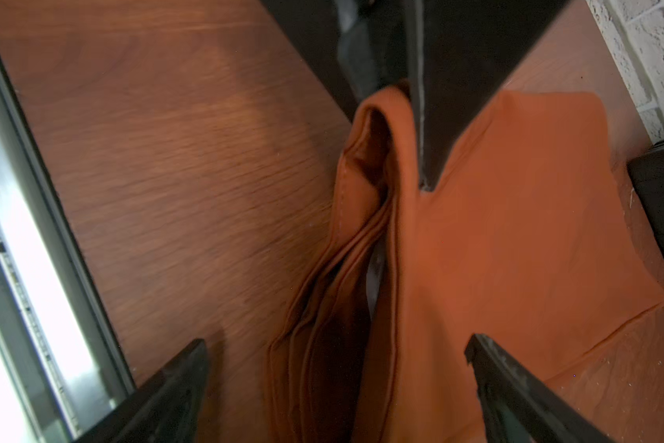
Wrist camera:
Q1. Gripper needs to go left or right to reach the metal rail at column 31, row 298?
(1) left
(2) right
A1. 1

